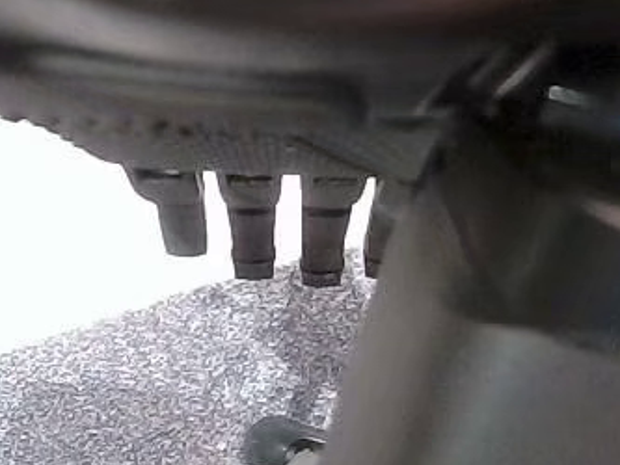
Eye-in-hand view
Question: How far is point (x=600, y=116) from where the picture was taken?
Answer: 6.3 centimetres

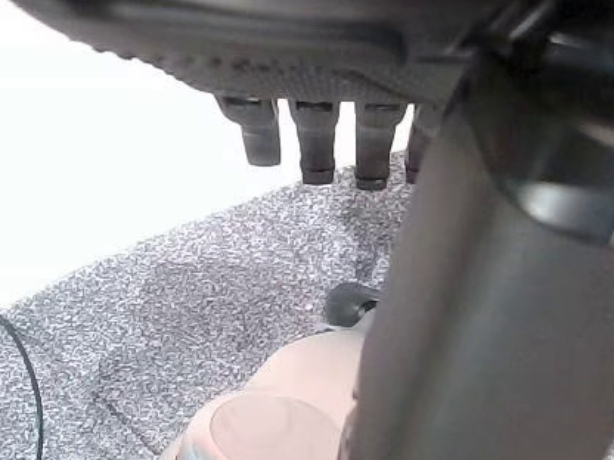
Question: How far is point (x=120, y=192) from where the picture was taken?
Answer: 53.2 centimetres

